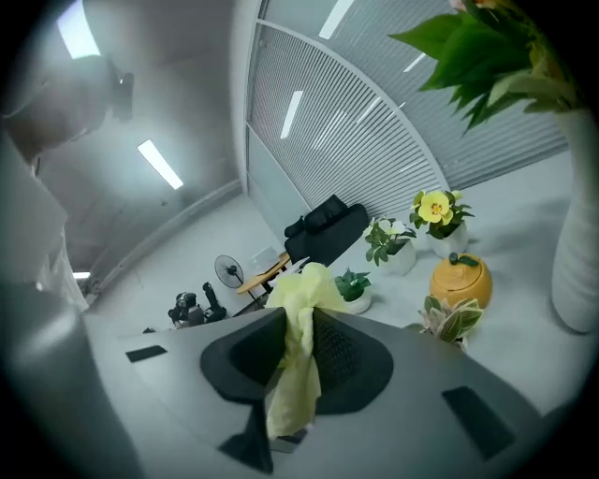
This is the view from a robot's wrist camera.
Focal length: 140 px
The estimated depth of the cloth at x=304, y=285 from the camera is 114 mm.
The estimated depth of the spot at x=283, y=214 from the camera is 2271 mm.
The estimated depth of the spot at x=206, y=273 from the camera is 2985 mm.
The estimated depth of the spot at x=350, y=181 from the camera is 868 mm.
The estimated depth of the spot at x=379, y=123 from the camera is 502 mm.
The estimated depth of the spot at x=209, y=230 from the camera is 3173 mm.
